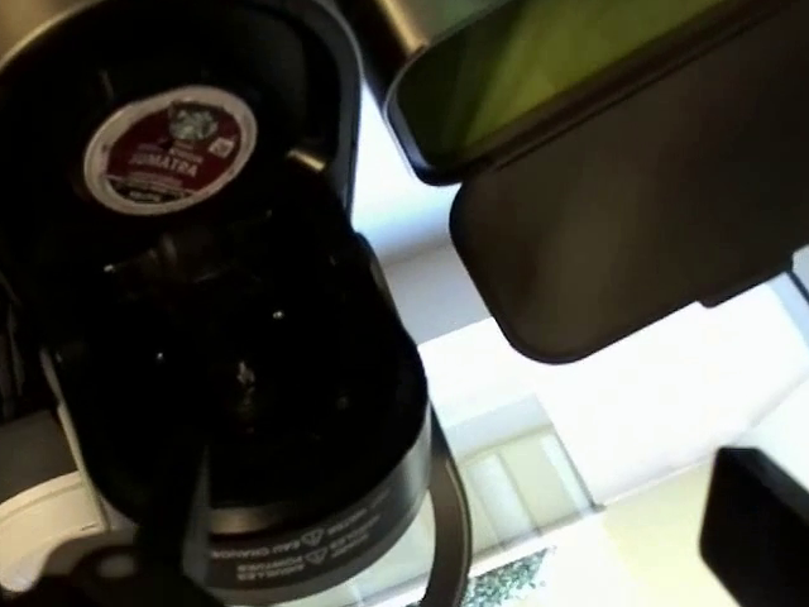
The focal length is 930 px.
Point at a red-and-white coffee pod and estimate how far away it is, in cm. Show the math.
Pixel: (170, 153)
Opposite edges: (84, 181), (257, 121)
Span in the image = √((257 − 84)² + (181 − 121)²) = 183 px
True span ≈ 5.2 cm
Depth = focal length × true span ÷ span in the image = 930 × 5.2 ÷ 183 = 26.4 cm
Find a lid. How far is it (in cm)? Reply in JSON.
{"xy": [274, 414], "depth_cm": 28.6}
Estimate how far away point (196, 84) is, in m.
0.242
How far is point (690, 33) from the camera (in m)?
0.472
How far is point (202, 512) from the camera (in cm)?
14.3
